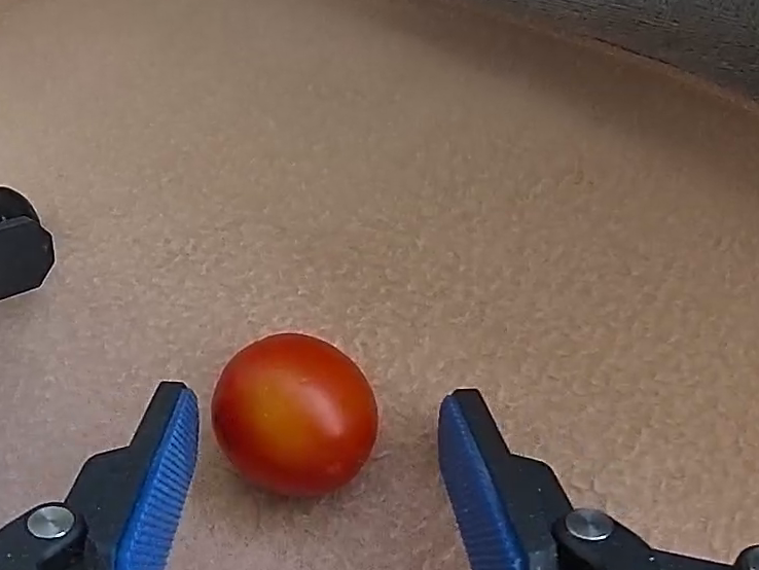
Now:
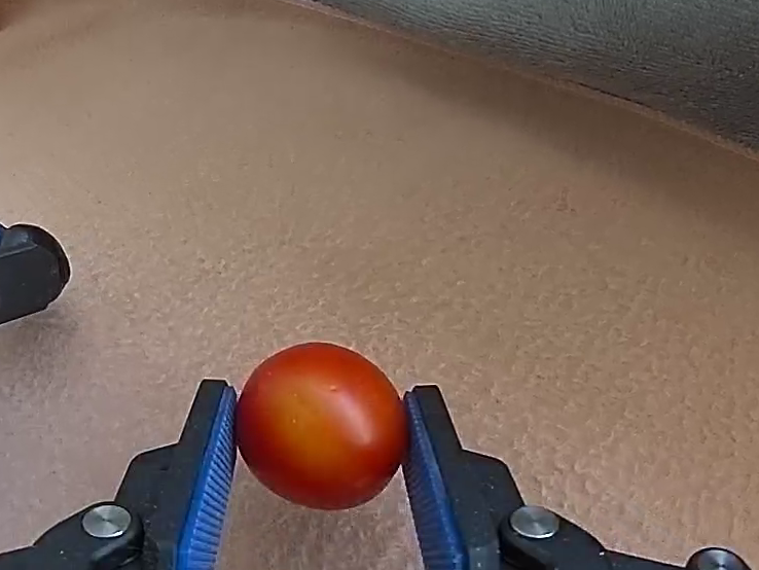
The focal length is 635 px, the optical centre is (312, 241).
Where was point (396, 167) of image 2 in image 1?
[389, 131]
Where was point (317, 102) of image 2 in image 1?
[300, 59]
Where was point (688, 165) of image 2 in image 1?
[719, 133]
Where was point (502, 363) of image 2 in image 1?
[510, 362]
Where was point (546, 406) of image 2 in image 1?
[561, 413]
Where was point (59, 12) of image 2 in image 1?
out of view
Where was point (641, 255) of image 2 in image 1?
[668, 235]
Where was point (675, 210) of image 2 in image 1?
[705, 184]
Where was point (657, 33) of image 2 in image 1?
out of view
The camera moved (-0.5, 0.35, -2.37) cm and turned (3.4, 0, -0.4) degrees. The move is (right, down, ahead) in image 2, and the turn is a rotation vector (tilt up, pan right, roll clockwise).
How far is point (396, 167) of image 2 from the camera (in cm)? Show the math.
Same point in image 1: (389, 131)
Lens distortion: small
Corrected for the turn = (389, 131) rotated by (-3.4, 0, 0.4) degrees = (389, 170)
Parallax in x = 389 - 396 = -7 px, too small to triangulate
Depth ≈ 20.0 cm
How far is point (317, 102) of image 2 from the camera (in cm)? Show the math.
Same point in image 1: (300, 59)
Lens distortion: small
Corrected for the turn = (300, 59) rotated by (-3.4, 0, 0.4) degrees = (301, 99)
Parallax in x = 301 - 317 = -16 px
Pixels from centre = 301 - 312 = -11 px
Depth = (focal length × move right - pixels from centre × move ahead) / parallax = (635 × (-0.5) - (-11) × (-2.37)) / (-16) = (-317.5 - 26.07) / (-16) = -343.57 / (-16) = 21.5 cm
